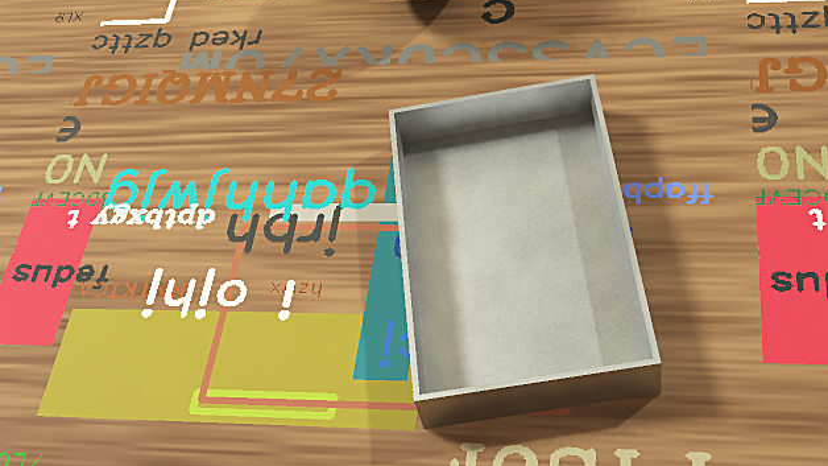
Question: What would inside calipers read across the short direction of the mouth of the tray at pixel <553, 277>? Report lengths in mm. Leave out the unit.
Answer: 84

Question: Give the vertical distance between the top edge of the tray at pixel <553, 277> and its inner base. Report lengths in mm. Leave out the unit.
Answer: 20

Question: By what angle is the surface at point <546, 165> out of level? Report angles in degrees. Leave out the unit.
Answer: 0

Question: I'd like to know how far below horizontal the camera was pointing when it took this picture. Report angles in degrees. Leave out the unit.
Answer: 53

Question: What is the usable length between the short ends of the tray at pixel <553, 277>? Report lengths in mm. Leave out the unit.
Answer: 137

